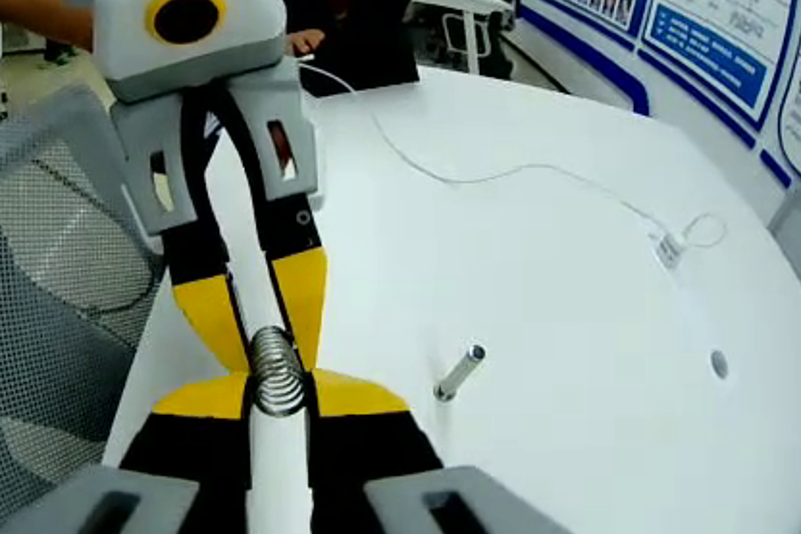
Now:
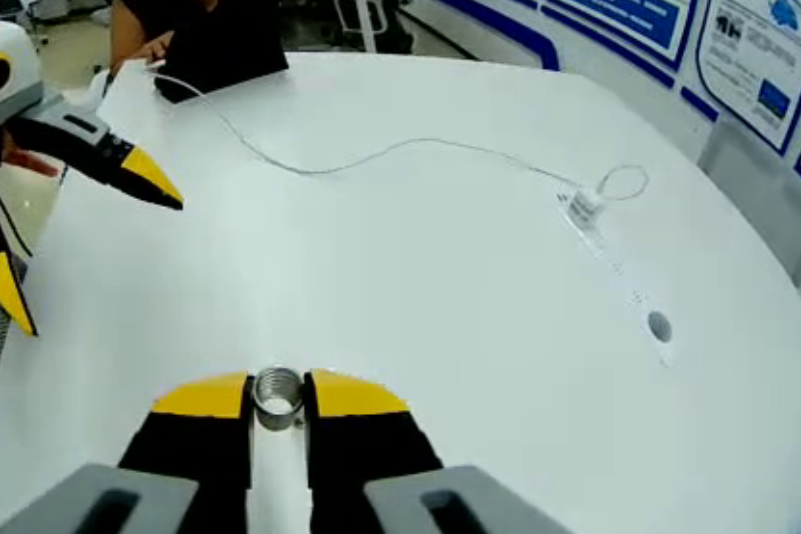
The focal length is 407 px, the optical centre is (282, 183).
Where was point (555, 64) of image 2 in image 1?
[646, 109]
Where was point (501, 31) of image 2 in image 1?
[597, 69]
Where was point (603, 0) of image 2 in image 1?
[697, 51]
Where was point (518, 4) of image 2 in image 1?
[616, 45]
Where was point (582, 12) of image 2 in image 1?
[676, 60]
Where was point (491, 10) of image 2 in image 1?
[590, 47]
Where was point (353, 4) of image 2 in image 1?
[460, 25]
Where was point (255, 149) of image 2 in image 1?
[396, 152]
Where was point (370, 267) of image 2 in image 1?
[499, 271]
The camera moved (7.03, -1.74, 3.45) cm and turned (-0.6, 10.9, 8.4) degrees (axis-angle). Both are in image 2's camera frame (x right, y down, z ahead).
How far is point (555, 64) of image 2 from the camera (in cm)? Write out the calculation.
Match in image 1: (646, 109)
Lens distortion: too large to triangulate
Depth ≈ 223.0 cm
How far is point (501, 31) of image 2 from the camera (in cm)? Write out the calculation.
Match in image 1: (597, 69)
Lens distortion: too large to triangulate
Depth ≈ 275.3 cm
